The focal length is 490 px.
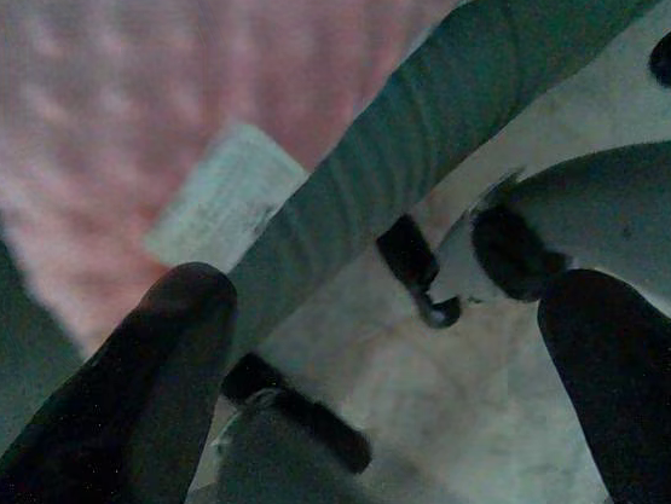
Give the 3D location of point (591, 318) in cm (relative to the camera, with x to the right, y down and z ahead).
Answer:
(4.4, 1.1, 8.1)

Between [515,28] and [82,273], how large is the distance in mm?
258

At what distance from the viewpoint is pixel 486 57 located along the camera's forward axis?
274mm

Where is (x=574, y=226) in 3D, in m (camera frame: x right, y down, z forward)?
(0.155, -0.016, 0.309)

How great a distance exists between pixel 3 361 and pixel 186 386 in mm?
156

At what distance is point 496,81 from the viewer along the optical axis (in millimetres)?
286

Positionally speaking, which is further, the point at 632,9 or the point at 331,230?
the point at 632,9

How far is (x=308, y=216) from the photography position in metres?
0.245

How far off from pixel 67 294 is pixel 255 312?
0.335ft

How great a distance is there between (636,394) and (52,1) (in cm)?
15.9

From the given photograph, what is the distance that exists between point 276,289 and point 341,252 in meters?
0.044

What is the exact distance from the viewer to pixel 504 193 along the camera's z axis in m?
0.382

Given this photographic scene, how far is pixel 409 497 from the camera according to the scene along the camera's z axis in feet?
2.348

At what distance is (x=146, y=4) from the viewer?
13.6 centimetres

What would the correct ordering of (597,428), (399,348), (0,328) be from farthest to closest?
1. (399,348)
2. (0,328)
3. (597,428)

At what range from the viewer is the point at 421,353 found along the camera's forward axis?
2.320 ft

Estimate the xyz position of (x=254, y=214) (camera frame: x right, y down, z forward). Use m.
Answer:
(-0.027, -0.013, 0.168)

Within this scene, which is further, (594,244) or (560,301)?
(594,244)

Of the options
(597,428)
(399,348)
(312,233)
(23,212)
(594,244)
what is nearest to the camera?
(597,428)

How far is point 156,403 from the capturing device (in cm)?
6.6

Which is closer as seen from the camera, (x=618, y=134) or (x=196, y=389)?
(x=196, y=389)

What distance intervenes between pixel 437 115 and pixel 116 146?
18.0cm

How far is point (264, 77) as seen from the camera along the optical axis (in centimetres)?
15.4
